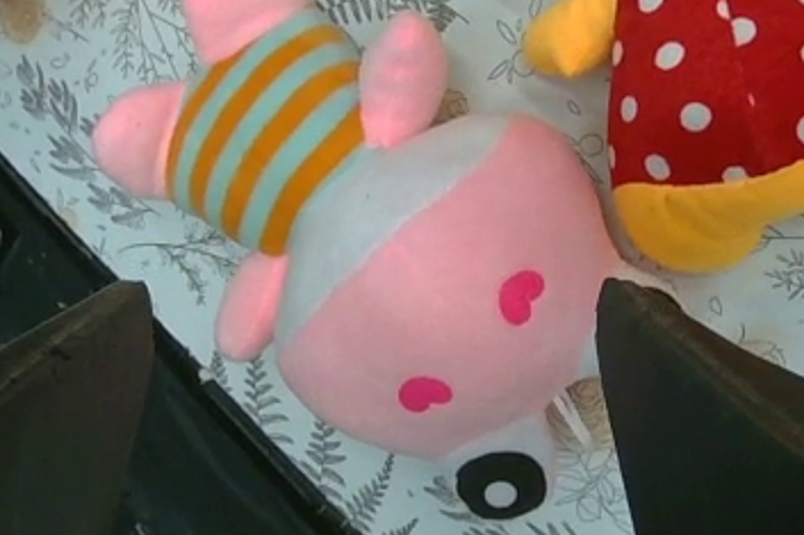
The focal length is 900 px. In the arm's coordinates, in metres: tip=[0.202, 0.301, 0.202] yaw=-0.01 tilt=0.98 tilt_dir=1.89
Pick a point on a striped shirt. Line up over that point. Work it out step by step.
Striped shirt: at (267, 130)
Spot straight below the gripper: (556, 266)
Offset right in the image: about -0.096 m
Offset up in the image: about 0.042 m
Image right, in the arm's axes = (cos(yaw), sin(yaw)) = (cos(-0.01), sin(-0.01)) = (1.000, -0.010)
Image up, in the arm's axes = (-sin(yaw), cos(yaw)) = (0.010, 1.000)
Move = offset right * image right + offset up * image up = -0.096 * (1.000, -0.010) + 0.042 * (0.010, 1.000) = (-0.096, 0.043) m
New position = tip + move = (0.202, 0.301) + (-0.096, 0.043) = (0.106, 0.344) m
Distance to move = sqrt((-0.096)^2 + 0.043^2) = 0.105 m
Lined up already (within 0.02 m)? 0.105 >= 0.02, so no
